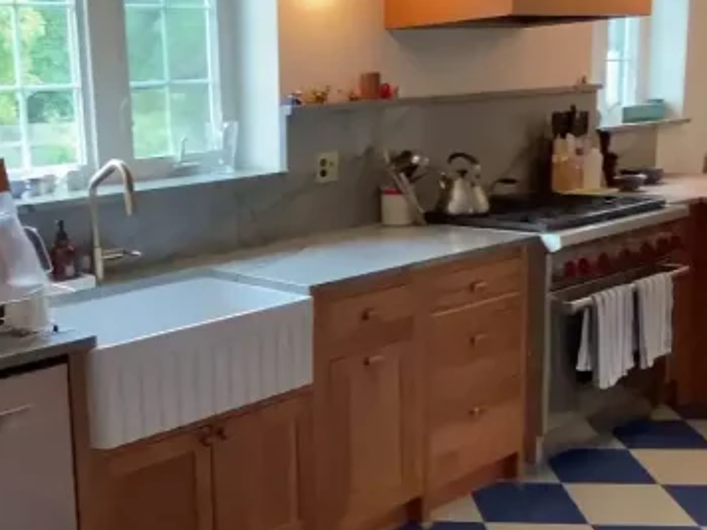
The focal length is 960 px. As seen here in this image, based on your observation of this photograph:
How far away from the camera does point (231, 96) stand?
3165 millimetres

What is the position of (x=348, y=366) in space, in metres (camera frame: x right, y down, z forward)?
(-0.03, 0.27, 2.61)

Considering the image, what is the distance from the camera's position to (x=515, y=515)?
3.06 metres

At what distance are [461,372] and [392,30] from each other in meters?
1.23

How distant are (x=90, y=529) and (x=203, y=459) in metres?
0.33

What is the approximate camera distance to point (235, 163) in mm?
3167

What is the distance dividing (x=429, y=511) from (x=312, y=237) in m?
0.93

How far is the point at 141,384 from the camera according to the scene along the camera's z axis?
6.72ft

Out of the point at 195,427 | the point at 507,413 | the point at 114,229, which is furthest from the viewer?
the point at 507,413

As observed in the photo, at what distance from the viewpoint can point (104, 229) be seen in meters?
2.64

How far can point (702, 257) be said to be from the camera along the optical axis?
397 cm

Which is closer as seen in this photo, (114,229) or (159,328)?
(159,328)

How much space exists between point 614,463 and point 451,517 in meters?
0.74

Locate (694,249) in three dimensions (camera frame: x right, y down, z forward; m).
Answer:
(1.24, -0.06, 3.96)

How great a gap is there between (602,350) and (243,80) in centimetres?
146

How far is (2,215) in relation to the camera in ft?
6.51

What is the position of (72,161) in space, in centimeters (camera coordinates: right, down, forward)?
(-83, -31, 275)

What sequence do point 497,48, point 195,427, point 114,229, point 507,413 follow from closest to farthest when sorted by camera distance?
point 195,427
point 114,229
point 507,413
point 497,48

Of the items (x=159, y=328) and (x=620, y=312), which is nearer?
(x=159, y=328)

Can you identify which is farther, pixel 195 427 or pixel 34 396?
pixel 195 427

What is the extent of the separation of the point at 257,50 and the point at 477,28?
990mm

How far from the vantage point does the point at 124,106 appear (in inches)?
112

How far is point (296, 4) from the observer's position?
309 cm
